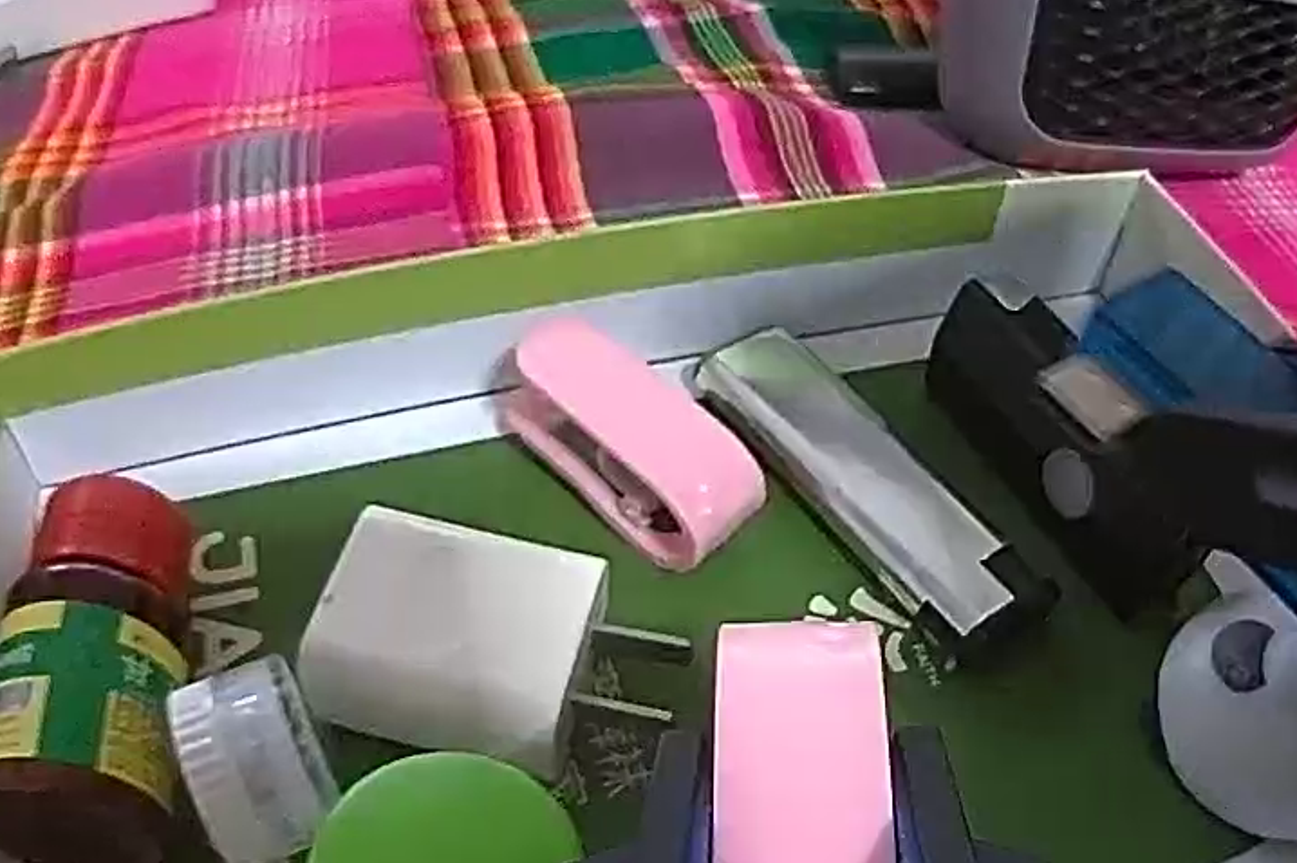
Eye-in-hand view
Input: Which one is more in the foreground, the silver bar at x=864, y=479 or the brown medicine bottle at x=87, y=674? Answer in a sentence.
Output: That's the brown medicine bottle.
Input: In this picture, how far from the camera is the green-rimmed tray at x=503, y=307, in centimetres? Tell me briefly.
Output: Maybe 19.5 cm.
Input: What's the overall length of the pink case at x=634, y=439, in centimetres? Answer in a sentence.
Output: I'd say 4.9 cm.
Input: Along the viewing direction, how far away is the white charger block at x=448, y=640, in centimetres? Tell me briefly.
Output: 15.0 cm, roughly.
